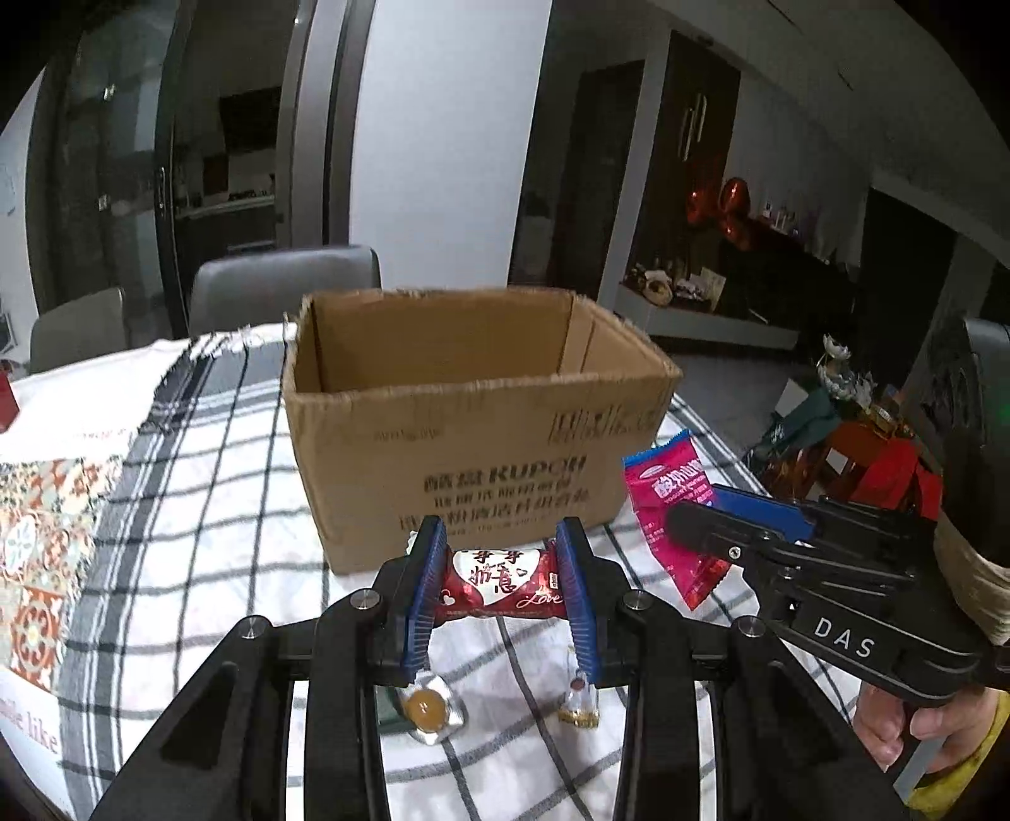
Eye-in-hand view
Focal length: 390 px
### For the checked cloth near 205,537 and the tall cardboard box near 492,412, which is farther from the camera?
the checked cloth

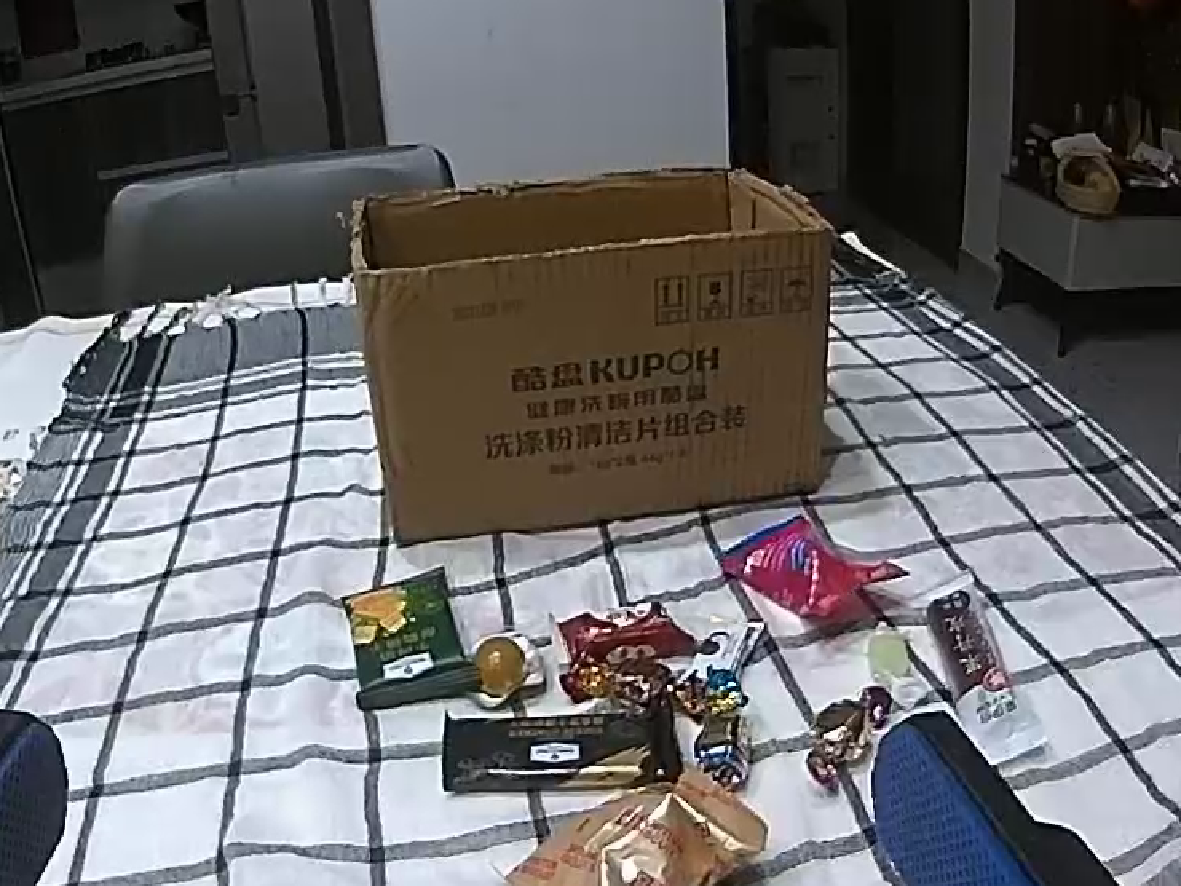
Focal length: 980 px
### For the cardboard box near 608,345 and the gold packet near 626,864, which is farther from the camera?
the cardboard box

